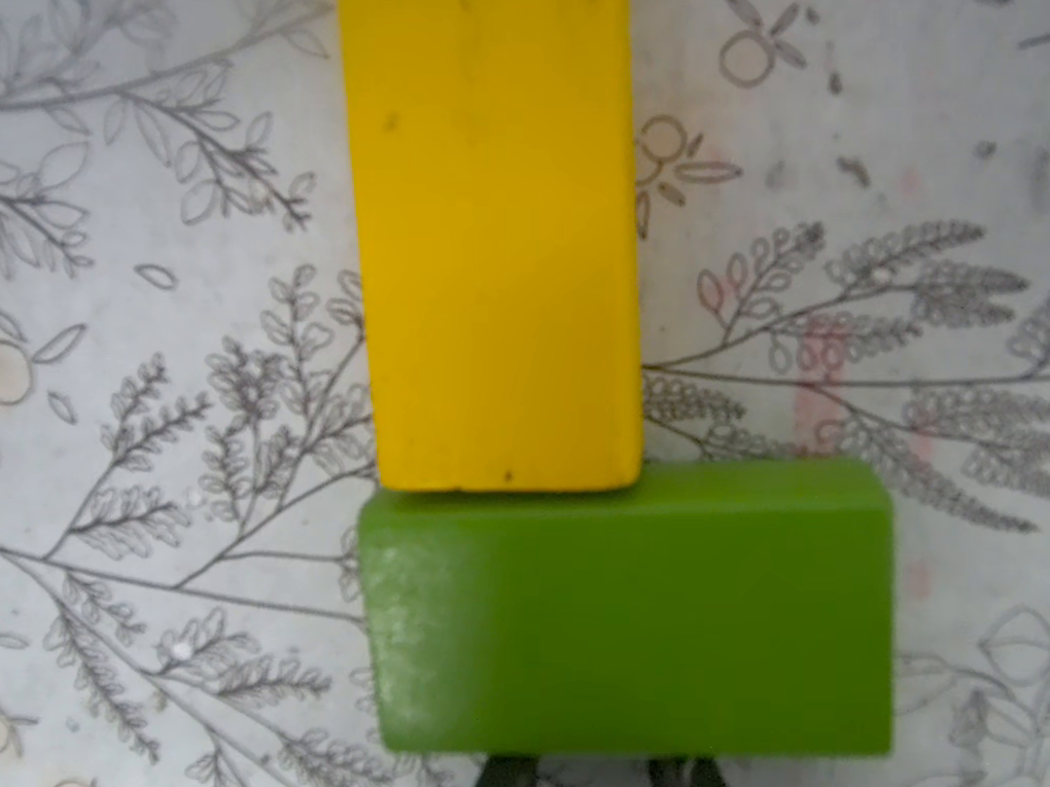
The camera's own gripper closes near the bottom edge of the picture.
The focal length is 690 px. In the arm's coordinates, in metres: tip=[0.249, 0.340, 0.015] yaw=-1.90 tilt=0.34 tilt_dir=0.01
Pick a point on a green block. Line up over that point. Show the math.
Green block: pixel (670, 617)
Where the gripper would land: (602, 745)
Offset right in the picture ≈ 0.010 m
Offset up in the picture ≈ 0.027 m
Picture right, in the arm's axes = (cos(yaw), sin(yaw)) = (cos(-1.90), sin(-1.90)) = (-0.323, -0.946)
Picture up, in the arm's axes = (-sin(yaw), cos(yaw)) = (0.946, -0.323)
Move = offset right · picture right + offset up · picture up = 0.010 · (-0.323, -0.946) + 0.027 · (0.946, -0.323) = (0.022, -0.018) m
Target = tip + move = (0.249, 0.340) + (0.022, -0.018) = (0.271, 0.322) m
Distance to move = √(0.022² + (-0.018)²) = 0.028 m
Lined up already (within 0.02 m)? 0.028 ≥ 0.02, so no
